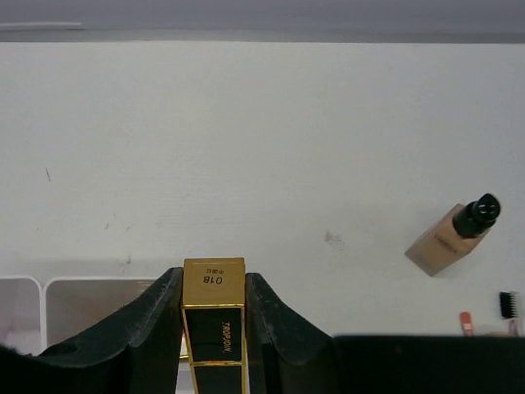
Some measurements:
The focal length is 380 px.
1. Suppose the robot is aiming for the black-gold lipstick tube but is positioned above the tan bottle @ <456, 235> by mistake. To fix this, should it move right or left? Return JSON.
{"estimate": "left"}
2. If this photo is mirrored horizontally, which side of the black-gold lipstick tube will the tan bottle @ <456, 235> be on, left or right? Return JSON.
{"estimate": "left"}
